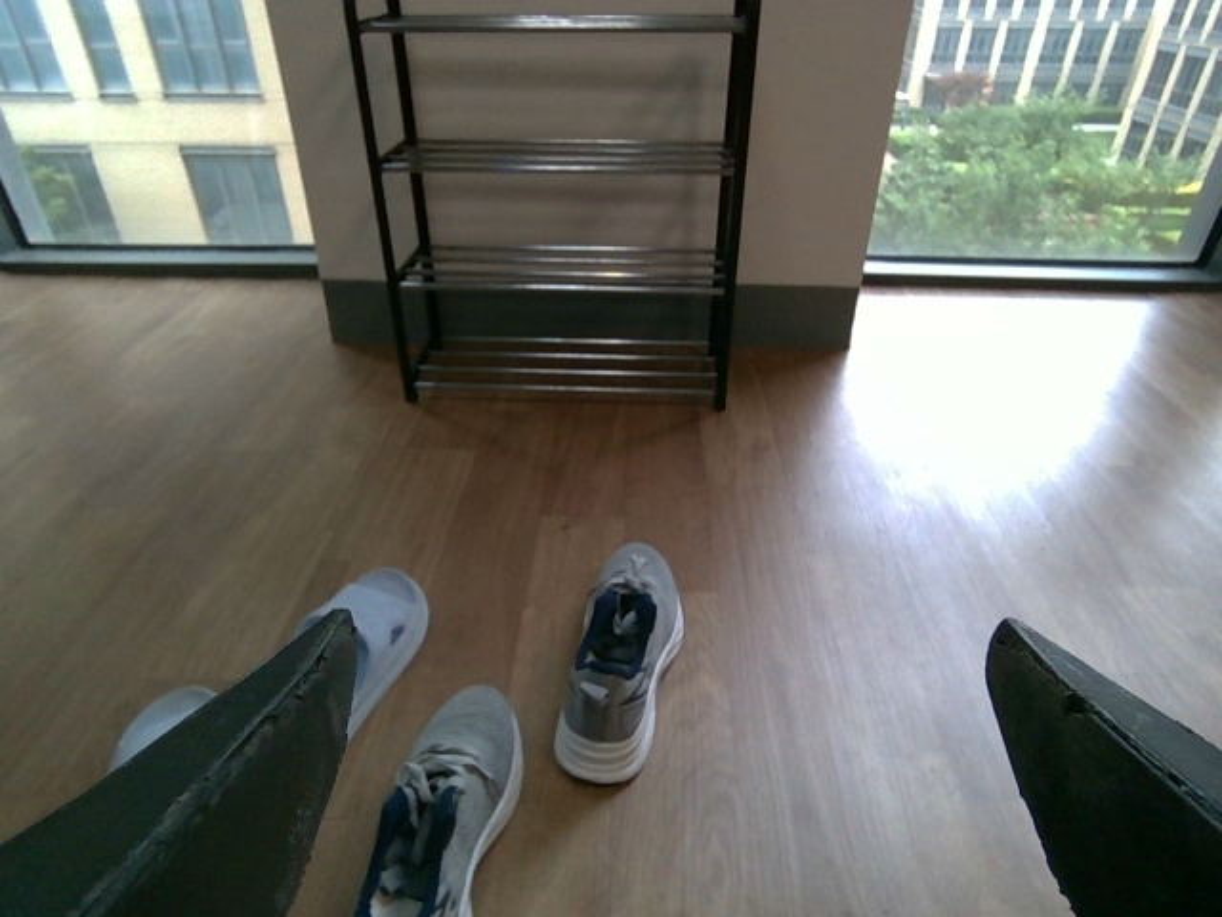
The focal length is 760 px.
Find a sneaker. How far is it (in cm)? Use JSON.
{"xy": [634, 612], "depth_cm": 68.2}
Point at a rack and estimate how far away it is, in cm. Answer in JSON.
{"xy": [592, 367], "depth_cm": 129.1}
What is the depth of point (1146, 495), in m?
0.980
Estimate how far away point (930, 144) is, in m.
1.669
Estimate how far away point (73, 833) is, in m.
0.062
